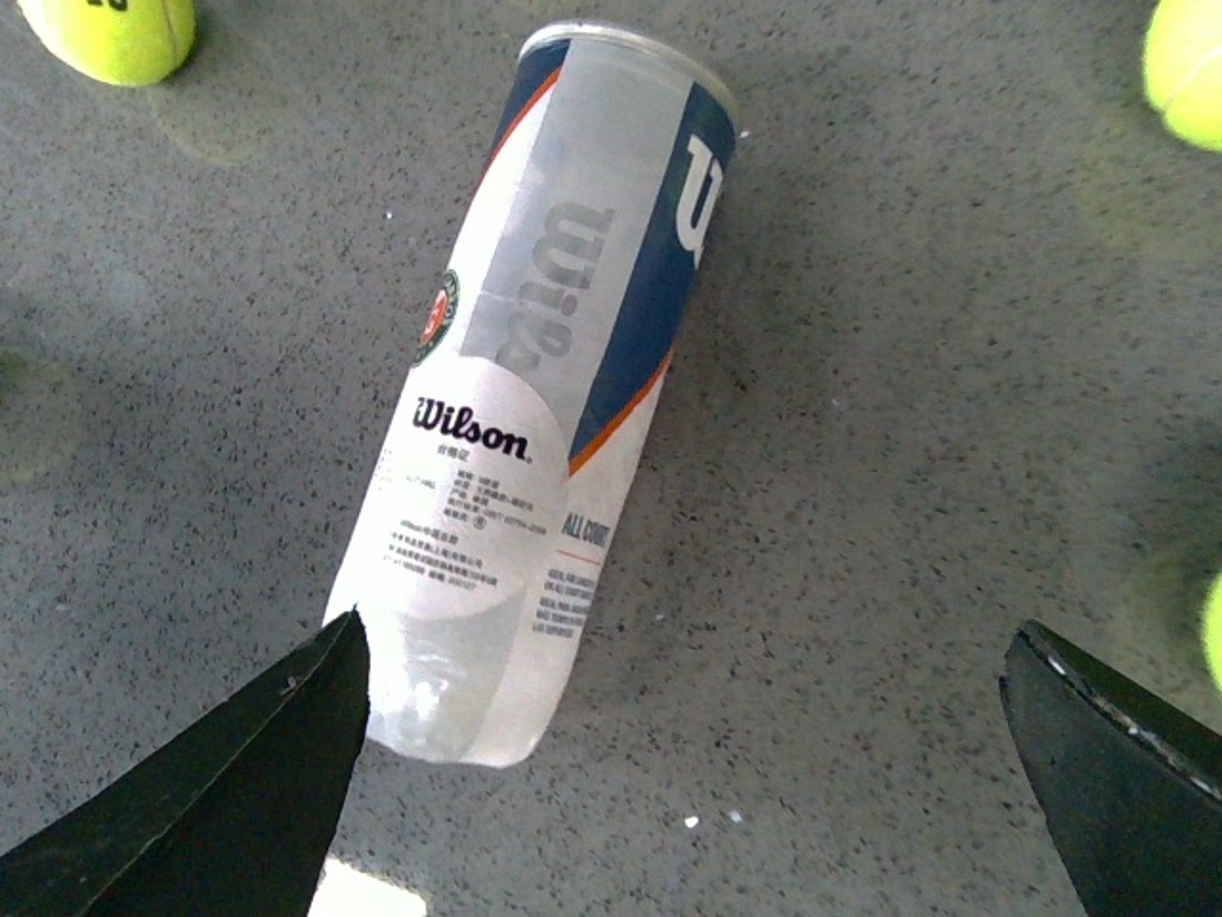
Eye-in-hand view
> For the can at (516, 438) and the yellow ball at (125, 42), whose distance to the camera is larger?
The yellow ball
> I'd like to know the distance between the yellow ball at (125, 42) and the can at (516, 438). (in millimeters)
293mm
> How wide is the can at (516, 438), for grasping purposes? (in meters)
0.069m
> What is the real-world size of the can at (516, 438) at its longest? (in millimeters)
207mm
